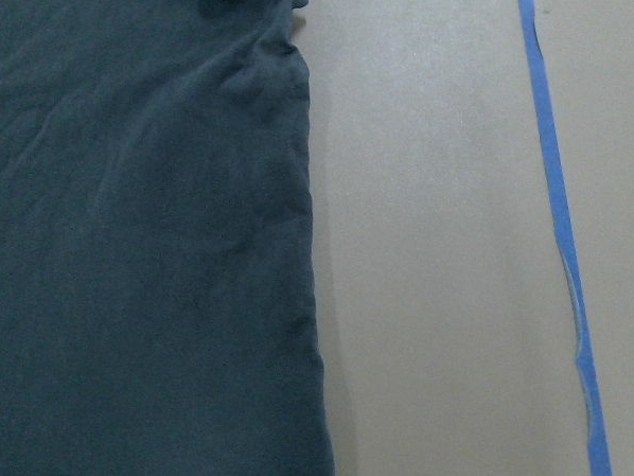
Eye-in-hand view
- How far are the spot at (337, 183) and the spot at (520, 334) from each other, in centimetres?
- I get 13.0 cm.
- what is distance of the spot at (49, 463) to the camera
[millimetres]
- 255 mm, roughly.
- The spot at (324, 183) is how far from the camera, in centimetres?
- I'd estimate 29.3 cm.
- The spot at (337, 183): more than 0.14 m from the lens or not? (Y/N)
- Y.
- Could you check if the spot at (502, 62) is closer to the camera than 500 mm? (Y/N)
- Y.
